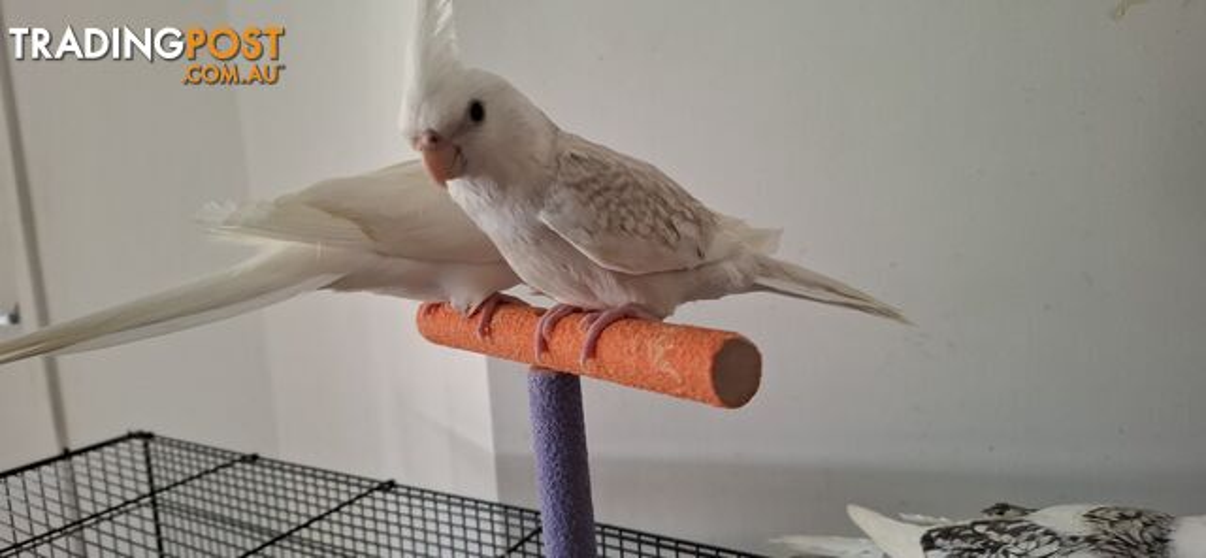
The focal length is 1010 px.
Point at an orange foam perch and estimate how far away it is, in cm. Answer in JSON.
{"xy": [615, 353], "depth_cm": 45.8}
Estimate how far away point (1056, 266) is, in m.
0.640
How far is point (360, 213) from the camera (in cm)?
50.8
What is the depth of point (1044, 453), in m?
0.663
